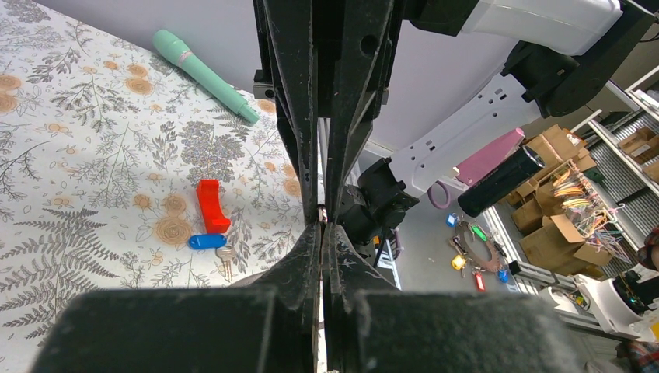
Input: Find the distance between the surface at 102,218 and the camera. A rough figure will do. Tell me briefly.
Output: 38 centimeters or so.
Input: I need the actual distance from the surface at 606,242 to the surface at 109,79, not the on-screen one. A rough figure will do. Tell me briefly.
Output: I'd say 342 centimeters.
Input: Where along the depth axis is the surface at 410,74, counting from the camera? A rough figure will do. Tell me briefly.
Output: Roughly 73 centimeters.
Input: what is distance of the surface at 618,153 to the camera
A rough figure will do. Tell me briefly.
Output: Somewhere near 329 centimeters.
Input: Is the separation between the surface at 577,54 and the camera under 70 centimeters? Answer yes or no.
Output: yes
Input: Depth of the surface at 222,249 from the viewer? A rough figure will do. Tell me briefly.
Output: I'd estimate 44 centimeters.
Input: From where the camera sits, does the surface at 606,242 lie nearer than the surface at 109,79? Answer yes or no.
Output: no
